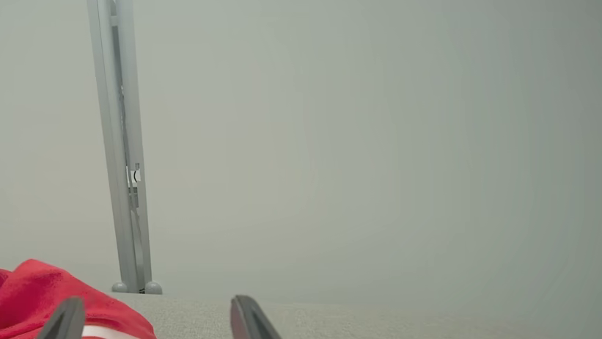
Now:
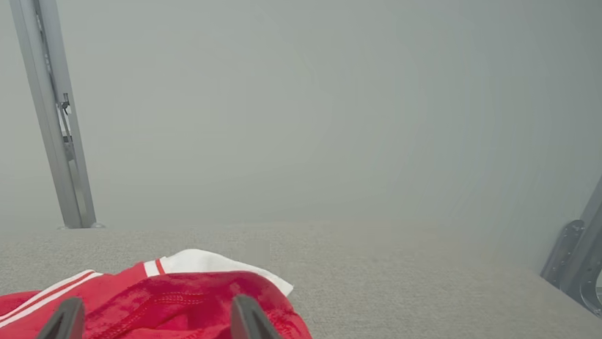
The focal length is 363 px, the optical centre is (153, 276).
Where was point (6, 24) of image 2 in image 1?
[88, 95]
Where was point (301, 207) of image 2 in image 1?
[363, 280]
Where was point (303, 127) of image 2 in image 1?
[370, 202]
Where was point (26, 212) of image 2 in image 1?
[85, 262]
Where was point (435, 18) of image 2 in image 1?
[515, 105]
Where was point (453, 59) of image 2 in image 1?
[533, 145]
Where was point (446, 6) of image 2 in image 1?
[526, 94]
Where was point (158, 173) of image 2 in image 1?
[216, 236]
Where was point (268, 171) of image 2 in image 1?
[330, 242]
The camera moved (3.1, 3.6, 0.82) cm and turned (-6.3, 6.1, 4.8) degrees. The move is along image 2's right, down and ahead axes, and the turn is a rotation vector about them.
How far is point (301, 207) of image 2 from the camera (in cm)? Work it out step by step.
Same point in image 1: (363, 280)
Lens distortion: small
With the camera's turn undone = (363, 280) rotated by (6.3, -6.1, -4.8) degrees = (314, 226)
Disparity in y = 226 − 207 = 19 px
Pixels from centre = 226 − 276 = -50 px
Depth = (focal length × move down − pixels from centre × move ahead) / disparity = (363 × 3.6 − (-50) × 0.82) / 19 = (1306.8 − (-41)) / 19 = 1347.8 / 19 = 70.9 cm
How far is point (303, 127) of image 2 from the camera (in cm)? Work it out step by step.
Same point in image 1: (370, 202)
Lens distortion: small
With the camera's turn undone = (370, 202) rotated by (6.3, -6.1, -4.8) degrees = (318, 149)
Disparity in y = 149 − 127 = 22 px
Pixels from centre = 149 − 276 = -127 px
Depth = (focal length × move down − pixels from centre × move ahead) / disparity = (363 × 3.6 − (-127) × 0.82) / 22 = (1306.8 − (-104.14)) / 22 = 1410.94 / 22 = 64.1 cm
